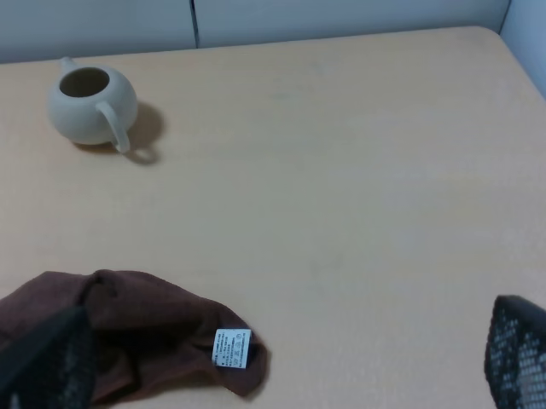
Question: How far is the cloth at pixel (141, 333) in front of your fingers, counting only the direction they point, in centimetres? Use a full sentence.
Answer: Measured along the approach axis, the fingertips are short of the cloth at pixel (141, 333) by 21.0 centimetres.

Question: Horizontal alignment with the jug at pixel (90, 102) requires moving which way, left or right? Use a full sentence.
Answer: Relative to my fingers, the jug at pixel (90, 102) is on my left.

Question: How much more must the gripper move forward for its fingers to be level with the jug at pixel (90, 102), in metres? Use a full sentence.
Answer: The forward distance from the fingertips along the tool axis to the jug at pixel (90, 102) is 0.401 metres.

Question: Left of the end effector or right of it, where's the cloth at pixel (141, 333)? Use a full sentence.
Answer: The cloth at pixel (141, 333) is positioned to the gripper's left.

